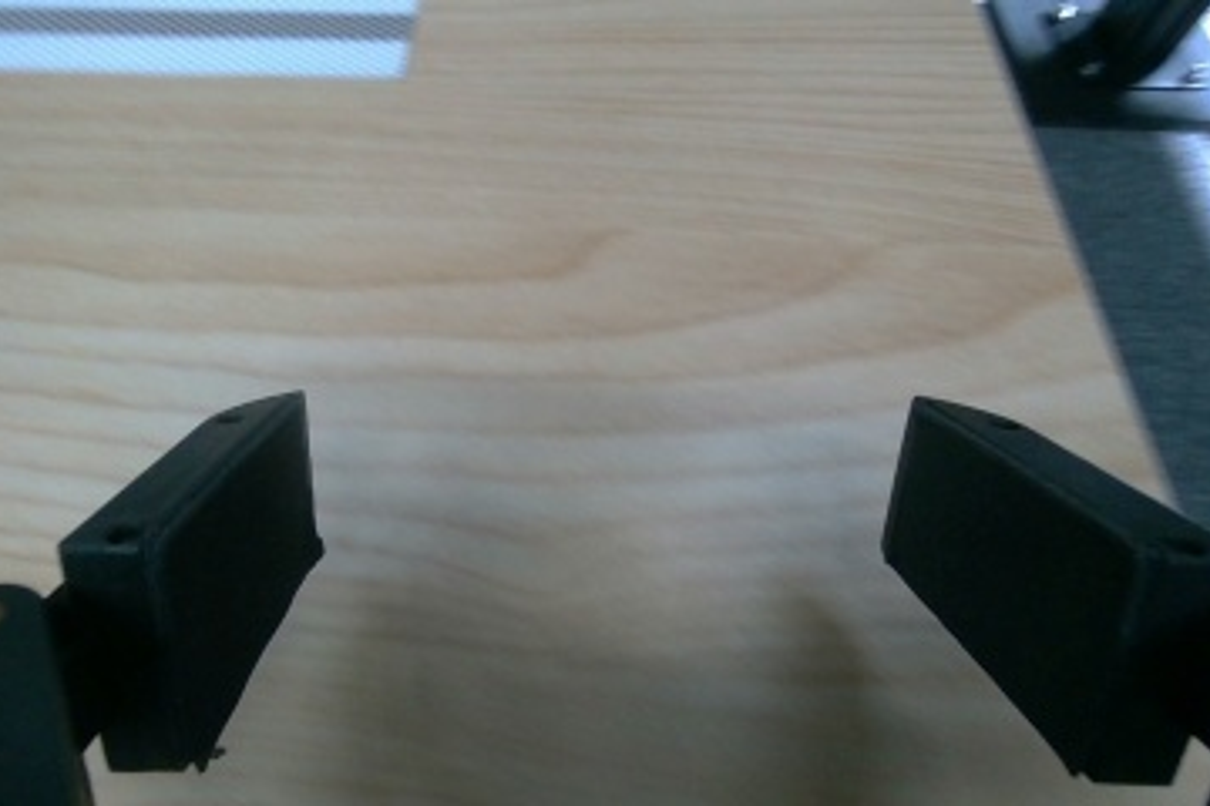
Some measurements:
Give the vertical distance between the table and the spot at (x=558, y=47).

0.0 cm

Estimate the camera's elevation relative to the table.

11.5 cm

